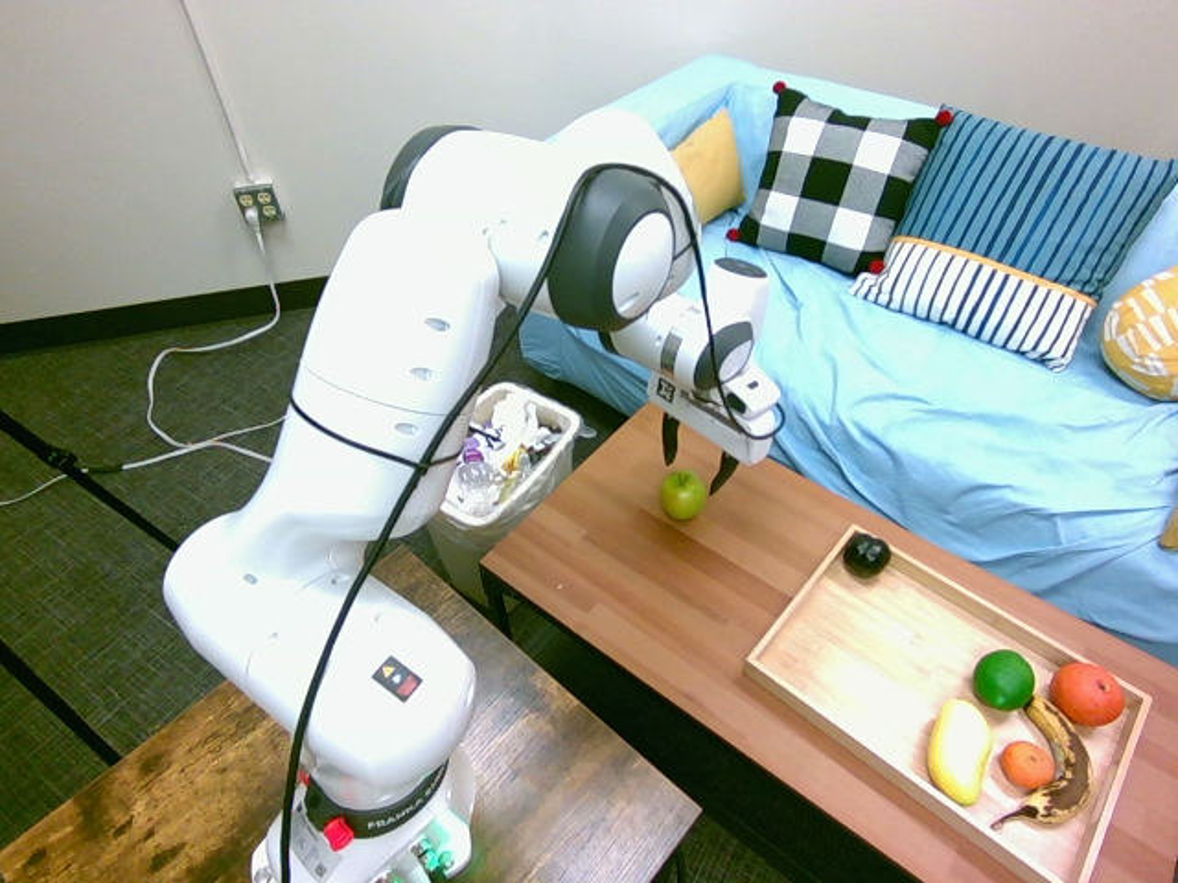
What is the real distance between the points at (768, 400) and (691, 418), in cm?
13.0
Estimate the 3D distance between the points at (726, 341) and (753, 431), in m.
0.169
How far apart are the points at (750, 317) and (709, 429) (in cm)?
19.9
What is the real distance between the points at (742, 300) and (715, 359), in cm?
8.7
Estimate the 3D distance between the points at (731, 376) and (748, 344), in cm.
4.1
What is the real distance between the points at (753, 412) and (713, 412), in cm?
8.3
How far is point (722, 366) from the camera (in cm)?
83.1
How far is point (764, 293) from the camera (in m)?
0.876
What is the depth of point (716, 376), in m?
0.836
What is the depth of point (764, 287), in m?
0.875
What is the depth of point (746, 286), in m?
0.854
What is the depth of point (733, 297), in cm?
85.1
